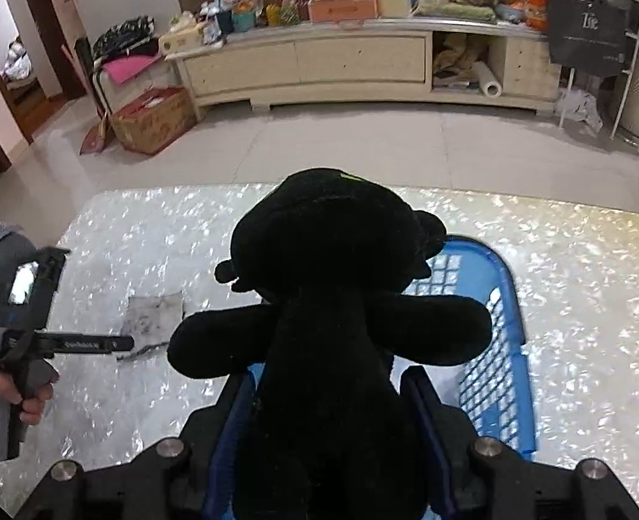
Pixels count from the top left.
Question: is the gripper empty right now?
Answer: No, there's a dark stuffed toy between the jaws.

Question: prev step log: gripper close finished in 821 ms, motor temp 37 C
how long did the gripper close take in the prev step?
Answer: 821 ms

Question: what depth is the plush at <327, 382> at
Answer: 3.2 inches

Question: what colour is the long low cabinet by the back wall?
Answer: cream / beige

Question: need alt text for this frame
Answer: A robot gripper holds up a soft toy over a shiny table, with a plastic basket behind it and a cluttered cabinet in the background.

